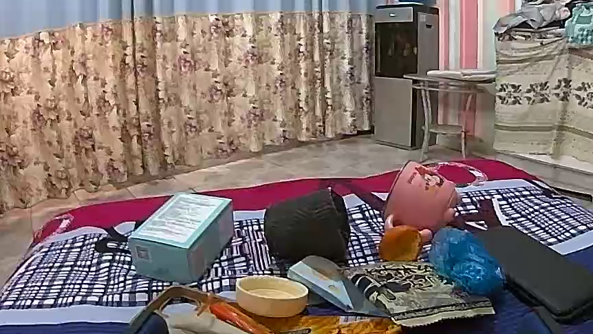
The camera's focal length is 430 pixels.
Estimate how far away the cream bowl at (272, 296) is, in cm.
34.6
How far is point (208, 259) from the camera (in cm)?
40.8
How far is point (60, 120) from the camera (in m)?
1.874
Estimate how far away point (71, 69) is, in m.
1.846
